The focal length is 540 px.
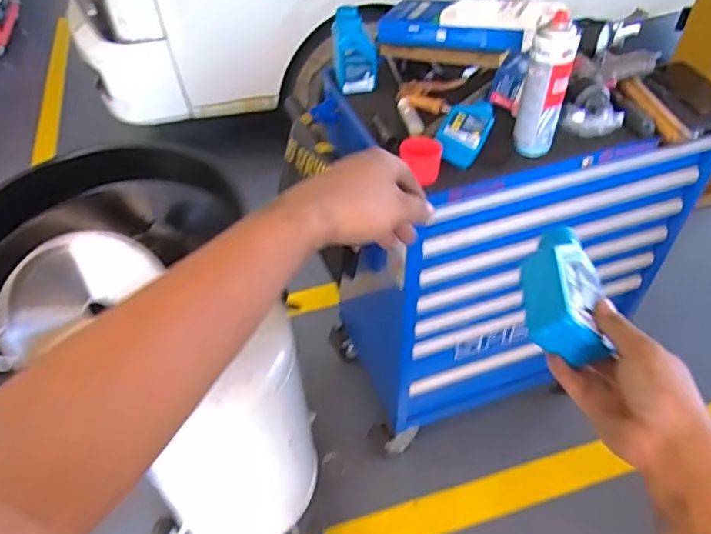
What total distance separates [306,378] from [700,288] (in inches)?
52.45

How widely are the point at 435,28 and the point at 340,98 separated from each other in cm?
22.4

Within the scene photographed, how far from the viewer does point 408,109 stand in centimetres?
98.2

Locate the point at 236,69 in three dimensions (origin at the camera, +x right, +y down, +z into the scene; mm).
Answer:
(-435, -720, 1979)

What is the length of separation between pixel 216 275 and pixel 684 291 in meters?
1.938

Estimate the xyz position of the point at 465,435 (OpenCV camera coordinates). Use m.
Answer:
(0.306, 0.472, 1.507)

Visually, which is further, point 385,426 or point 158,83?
point 158,83

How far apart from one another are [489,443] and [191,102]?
154.5cm

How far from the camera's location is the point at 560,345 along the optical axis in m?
0.463

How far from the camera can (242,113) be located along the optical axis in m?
2.111

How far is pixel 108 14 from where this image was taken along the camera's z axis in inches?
68.80

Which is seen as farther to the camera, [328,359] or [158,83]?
[158,83]

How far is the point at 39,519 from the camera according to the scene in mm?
244

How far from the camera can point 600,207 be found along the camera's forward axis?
1.062 metres

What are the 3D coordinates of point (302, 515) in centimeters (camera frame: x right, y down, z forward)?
(-12.9, 60.7, 129.3)

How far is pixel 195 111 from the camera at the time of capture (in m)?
2.025

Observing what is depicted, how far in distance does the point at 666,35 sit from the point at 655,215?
102.0cm

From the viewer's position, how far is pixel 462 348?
1251mm

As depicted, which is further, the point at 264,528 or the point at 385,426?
the point at 385,426

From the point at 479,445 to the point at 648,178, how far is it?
32.53 inches

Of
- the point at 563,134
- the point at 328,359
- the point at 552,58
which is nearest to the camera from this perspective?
the point at 552,58

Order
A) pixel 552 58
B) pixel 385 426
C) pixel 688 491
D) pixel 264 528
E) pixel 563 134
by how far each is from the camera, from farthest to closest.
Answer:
pixel 385 426 > pixel 264 528 > pixel 563 134 > pixel 552 58 > pixel 688 491

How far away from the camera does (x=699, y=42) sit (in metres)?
1.747
